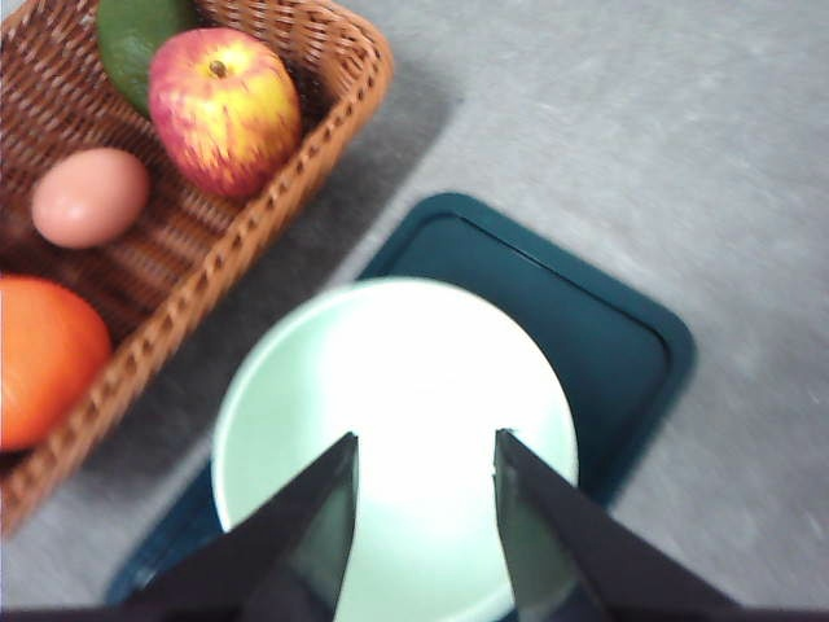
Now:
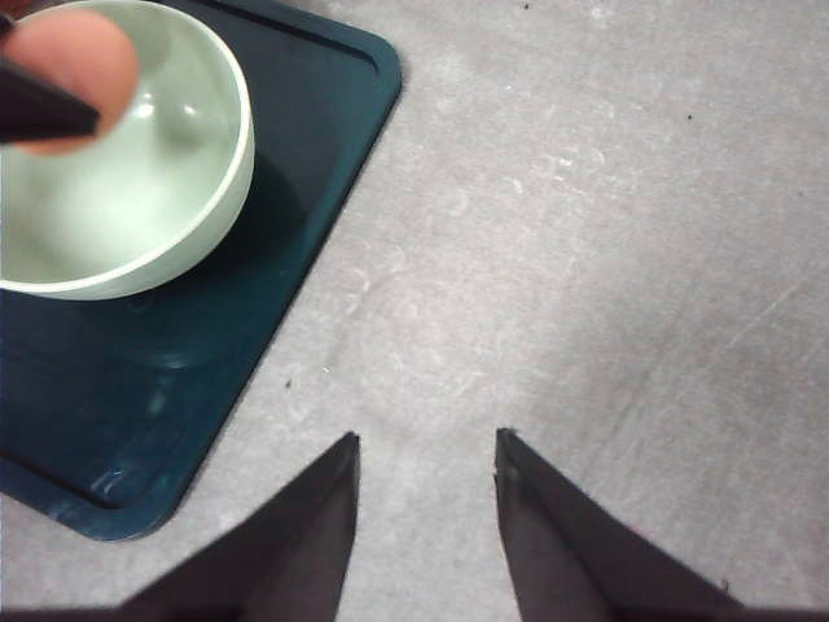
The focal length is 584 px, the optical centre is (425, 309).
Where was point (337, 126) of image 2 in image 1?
[617, 412]
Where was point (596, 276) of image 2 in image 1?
out of view
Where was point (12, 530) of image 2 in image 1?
out of view
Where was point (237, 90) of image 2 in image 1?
[574, 448]
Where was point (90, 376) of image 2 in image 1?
out of view
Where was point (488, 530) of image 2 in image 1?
out of view
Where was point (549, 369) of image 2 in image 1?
out of view
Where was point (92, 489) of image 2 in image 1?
out of view
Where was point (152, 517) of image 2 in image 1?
out of view
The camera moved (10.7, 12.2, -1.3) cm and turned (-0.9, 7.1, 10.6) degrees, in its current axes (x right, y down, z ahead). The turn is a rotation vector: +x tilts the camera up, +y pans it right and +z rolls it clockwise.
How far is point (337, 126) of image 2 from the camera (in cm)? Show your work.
Same point in image 1: (617, 412)
Lens distortion: small
Without the rotation = (617, 412) rotated by (0.9, -7.1, -10.6) degrees = (554, 370)
Parallax in y = 370 − 126 = 244 px
Pixels from centre = 370 − 309 = 61 px
Depth = (focal length × move down − pixels from centre × move ahead) ÷ parallax = (584 × 12.2 − 61 × (-1.3)) ÷ 244 = (7124.8 − (-79.3)) ÷ 244 = 7204.1 ÷ 244 = 29.5 cm
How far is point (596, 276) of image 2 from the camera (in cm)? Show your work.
Same point in image 1: out of view, so can't triangulate
Depth ≈ 27.3 cm
